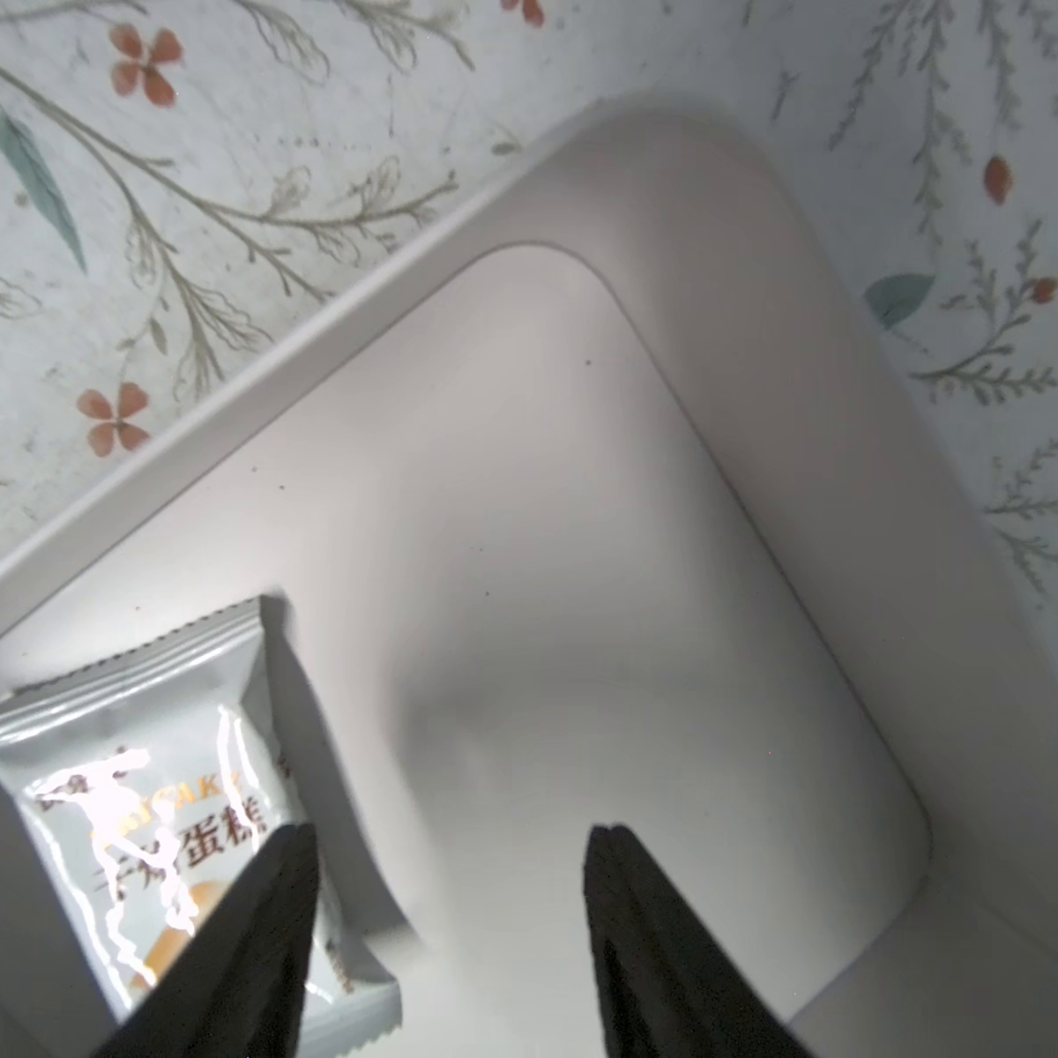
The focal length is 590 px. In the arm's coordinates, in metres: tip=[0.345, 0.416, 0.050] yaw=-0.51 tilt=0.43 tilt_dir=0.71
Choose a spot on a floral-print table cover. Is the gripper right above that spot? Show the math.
Floral-print table cover: at (17, 211)
Spot straight below the gripper: (436, 754)
Error right in the picture: about -0.080 m
Error up in the picture: about 0.103 m
Picture right, in the arm's axes = (cos(yaw), sin(yaw)) = (cos(-0.51), sin(-0.51)) = (0.873, -0.488)
Picture up, in the arm's axes = (-sin(yaw), cos(yaw)) = (0.488, 0.873)
Move = error right * picture right + error up * picture up = -0.080 * (0.873, -0.488) + 0.103 * (0.488, 0.873) = (-0.020, 0.129) m
New position = tip + move = (0.345, 0.416) + (-0.020, 0.129) = (0.325, 0.545) m
Distance to move = sqrt((-0.020)^2 + 0.129^2) = 0.131 m
Lined up (within 0.02 m)? 0.131 >= 0.02, so no
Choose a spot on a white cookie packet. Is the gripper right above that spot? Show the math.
White cookie packet: at (134, 758)
Spot straight below the gripper: (436, 754)
Error right in the picture: about -0.057 m
Error up in the picture: about 0.008 m
Picture right, in the arm's axes = (cos(yaw), sin(yaw)) = (cos(-0.51), sin(-0.51)) = (0.873, -0.488)
Picture up, in the arm's axes = (-sin(yaw), cos(yaw)) = (0.488, 0.873)
Move = error right * picture right + error up * picture up = -0.057 * (0.873, -0.488) + 0.008 * (0.488, 0.873) = (-0.046, 0.035) m
New position = tip + move = (0.345, 0.416) + (-0.046, 0.035) = (0.299, 0.451) m
Distance to move = sqrt((-0.046)^2 + 0.035^2) = 0.058 m
Lined up (within 0.02 m)? 0.058 >= 0.02, so no
